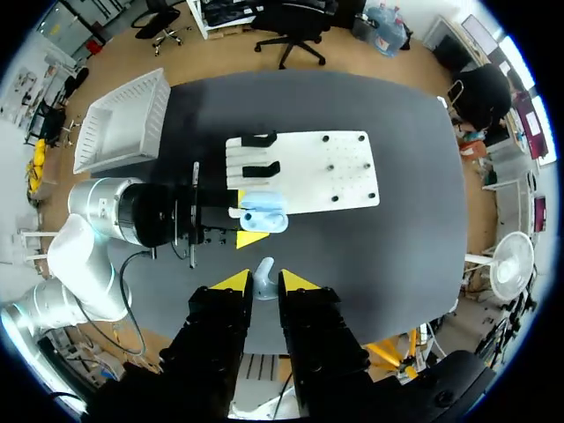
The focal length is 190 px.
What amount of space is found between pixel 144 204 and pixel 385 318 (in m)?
0.50

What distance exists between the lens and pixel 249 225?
0.642ft

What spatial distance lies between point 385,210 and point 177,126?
1.644 ft

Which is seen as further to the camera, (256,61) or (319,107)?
(256,61)

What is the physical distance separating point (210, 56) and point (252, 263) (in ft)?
5.73

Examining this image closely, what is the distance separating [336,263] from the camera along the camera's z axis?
1.099ft

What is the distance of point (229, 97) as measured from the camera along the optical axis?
372mm

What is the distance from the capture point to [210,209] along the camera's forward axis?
1.165 ft

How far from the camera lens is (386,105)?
0.35m

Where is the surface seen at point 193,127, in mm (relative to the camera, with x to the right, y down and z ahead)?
(-177, -178, 372)

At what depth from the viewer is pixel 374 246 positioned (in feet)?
1.09

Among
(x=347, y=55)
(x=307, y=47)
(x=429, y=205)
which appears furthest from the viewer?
(x=347, y=55)

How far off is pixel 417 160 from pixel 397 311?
0.37 metres

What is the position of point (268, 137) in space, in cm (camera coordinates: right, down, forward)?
(-0.6, -12.2, 32.3)

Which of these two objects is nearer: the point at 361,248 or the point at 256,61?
the point at 361,248

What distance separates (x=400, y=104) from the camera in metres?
0.35

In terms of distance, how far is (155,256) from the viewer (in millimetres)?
223

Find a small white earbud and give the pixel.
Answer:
(263, 267)
